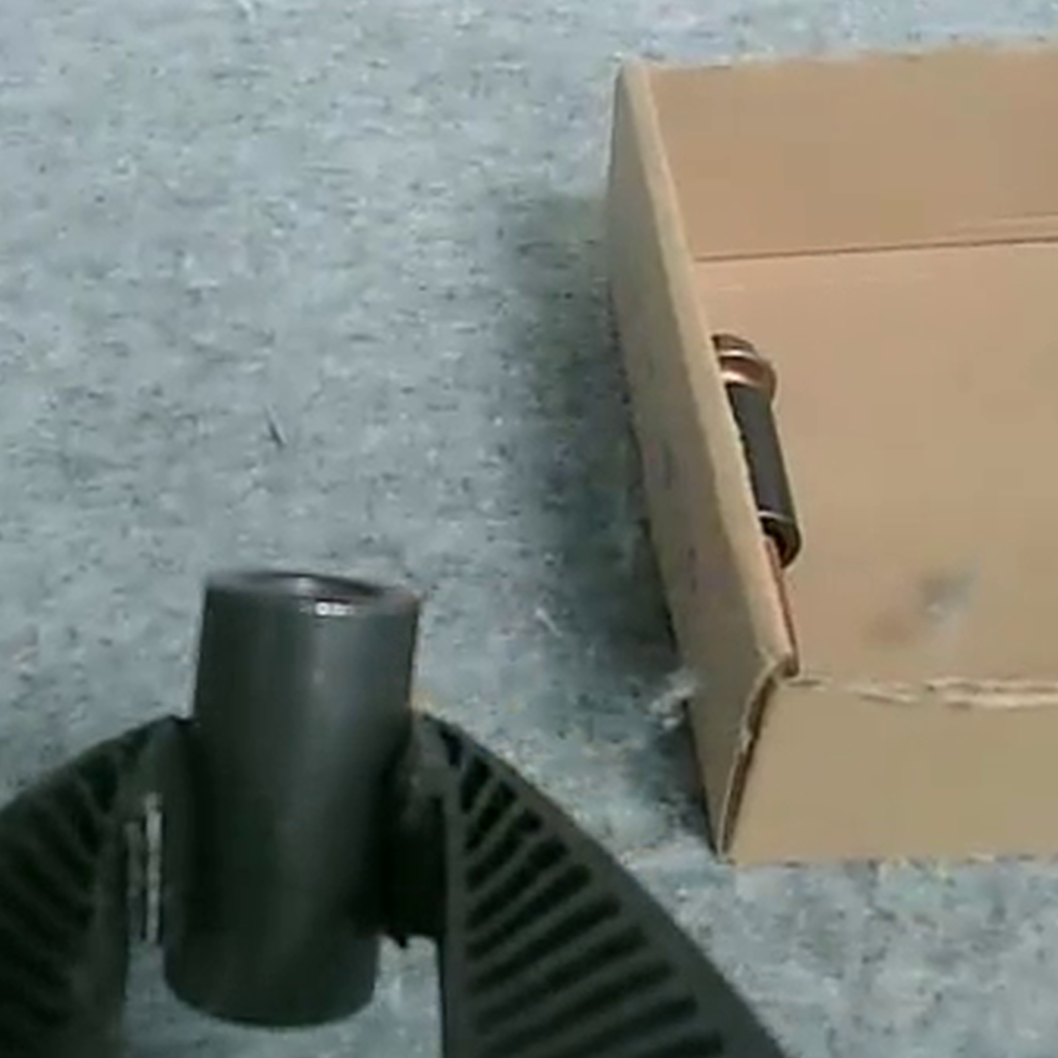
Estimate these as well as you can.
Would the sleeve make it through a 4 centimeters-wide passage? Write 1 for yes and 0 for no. 1
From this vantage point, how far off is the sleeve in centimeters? 11.4 centimeters
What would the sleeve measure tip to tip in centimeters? 3.7 centimeters
